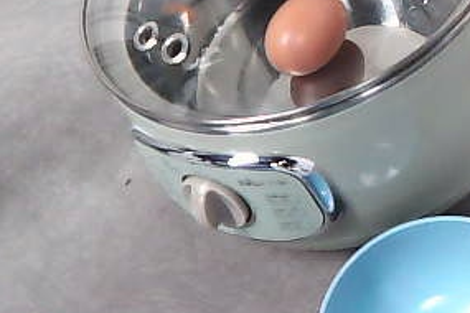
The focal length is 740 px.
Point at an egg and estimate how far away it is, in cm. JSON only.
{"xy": [309, 23], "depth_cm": 42.9}
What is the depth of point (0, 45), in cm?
67.9
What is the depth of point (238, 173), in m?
0.358
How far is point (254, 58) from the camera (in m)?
0.494
